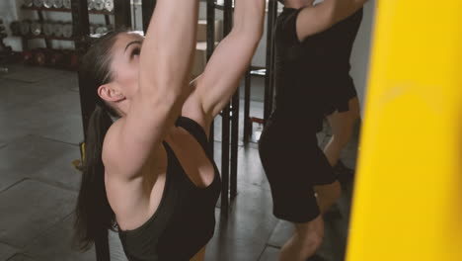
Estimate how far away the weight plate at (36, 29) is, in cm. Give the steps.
Opposite edges: (35, 22), (35, 35)
True size ≈ 23.5 cm
Apparent size = 35 - 22 = 13 px
Focal length ≈ 410 px
Distance = focal length * true size / apparent size = 410 * 23.5 / 13 = 741.2 cm
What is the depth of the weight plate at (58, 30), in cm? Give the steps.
Opposite edges: (58, 24), (58, 36)
True size ≈ 21.2 cm
Apparent size = 36 - 24 = 12 px
Distance = focal length * true size / apparent size = 410 * 21.2 / 12 = 724.3 cm
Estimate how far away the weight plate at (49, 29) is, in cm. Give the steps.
Opposite edges: (48, 23), (48, 35)
True size ≈ 21.6 cm
Apparent size = 35 - 23 = 12 px
Distance = focal length * true size / apparent size = 410 * 21.6 / 12 = 738.0 cm
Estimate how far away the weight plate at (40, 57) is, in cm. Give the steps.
Opposite edges: (40, 50), (40, 65)
True size ≈ 24.9 cm
Apparent size = 65 - 50 = 15 px
Distance = focal length * true size / apparent size = 410 * 24.9 / 15 = 680.6 cm
